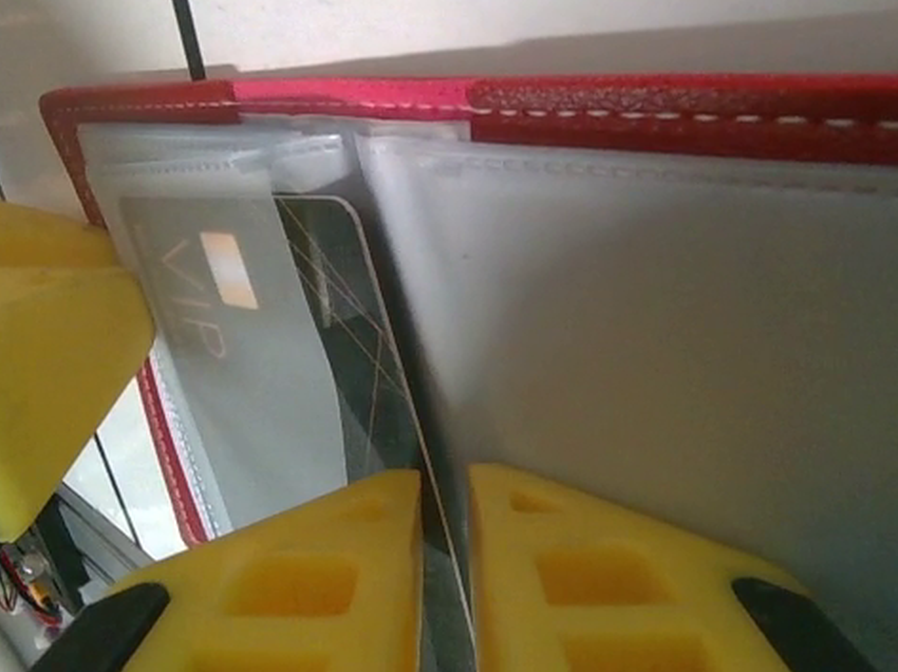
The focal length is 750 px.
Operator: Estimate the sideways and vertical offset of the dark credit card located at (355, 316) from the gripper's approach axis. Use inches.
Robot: To line the gripper up with the dark credit card located at (355, 316) in its own frame, it should move 0.4 in to the left and 0.9 in up.
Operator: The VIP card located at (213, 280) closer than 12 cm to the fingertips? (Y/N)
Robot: Y
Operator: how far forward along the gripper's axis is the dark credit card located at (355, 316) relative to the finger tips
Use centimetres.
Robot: Depth-wise, along the approach, the dark credit card located at (355, 316) lies in front of the fingers by 0.9 cm.
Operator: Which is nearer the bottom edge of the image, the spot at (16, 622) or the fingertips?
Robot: The spot at (16, 622) is closer to the bottom edge than the fingertips.
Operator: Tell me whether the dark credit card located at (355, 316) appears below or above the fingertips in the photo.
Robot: In the photo, the dark credit card located at (355, 316) is above the fingertips.
